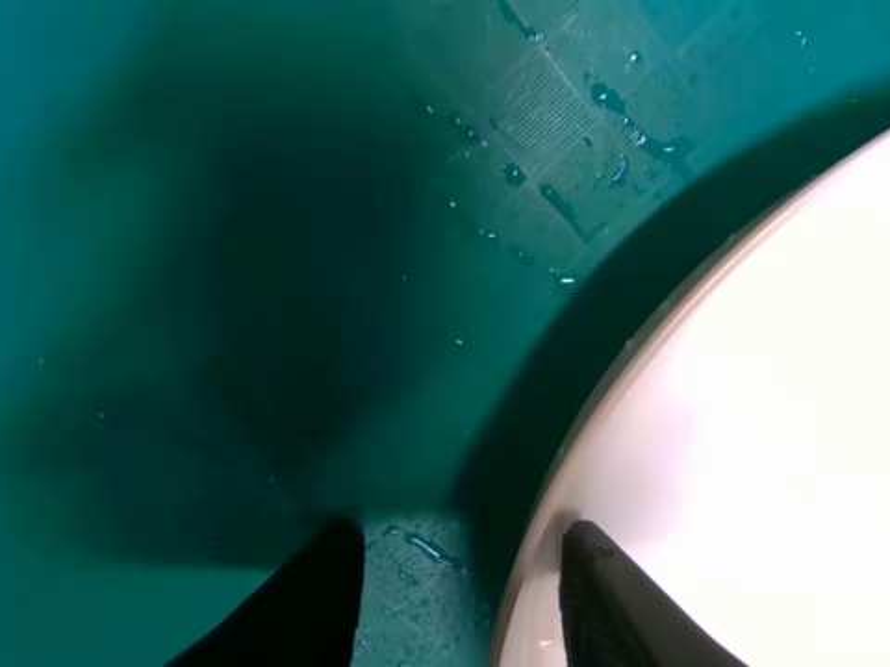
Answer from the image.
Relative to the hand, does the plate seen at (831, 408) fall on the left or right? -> I'm going with right.
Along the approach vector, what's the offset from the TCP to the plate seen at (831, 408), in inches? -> Looks like 0.4 inches.
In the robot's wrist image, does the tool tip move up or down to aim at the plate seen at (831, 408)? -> Looks like up.
